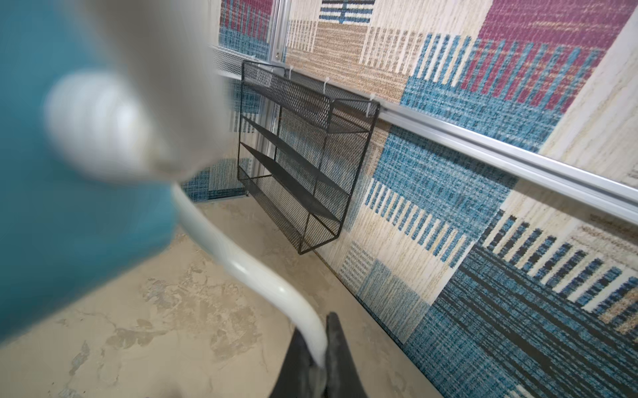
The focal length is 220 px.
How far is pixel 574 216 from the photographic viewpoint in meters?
0.277

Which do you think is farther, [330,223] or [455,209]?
[330,223]

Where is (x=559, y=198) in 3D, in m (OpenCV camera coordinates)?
(0.310, 0.002, 0.284)

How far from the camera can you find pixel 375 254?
50.1cm

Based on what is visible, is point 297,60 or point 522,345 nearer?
point 522,345

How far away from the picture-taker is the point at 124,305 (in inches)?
14.85

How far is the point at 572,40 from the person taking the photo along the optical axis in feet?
0.840

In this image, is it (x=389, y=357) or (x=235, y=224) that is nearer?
(x=389, y=357)

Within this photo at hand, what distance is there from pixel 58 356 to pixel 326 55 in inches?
26.57

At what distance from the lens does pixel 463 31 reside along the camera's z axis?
1.084ft

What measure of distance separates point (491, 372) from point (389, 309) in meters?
0.178

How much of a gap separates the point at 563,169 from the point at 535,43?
5.97 inches

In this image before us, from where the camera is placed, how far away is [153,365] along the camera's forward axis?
32.2 cm

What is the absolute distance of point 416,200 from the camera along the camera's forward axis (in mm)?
421

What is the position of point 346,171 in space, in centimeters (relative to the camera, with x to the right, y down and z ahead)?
(7.2, -5.5, 52.7)

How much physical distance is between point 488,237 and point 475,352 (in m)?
0.185

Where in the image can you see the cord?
(241, 265)

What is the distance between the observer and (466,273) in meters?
0.373
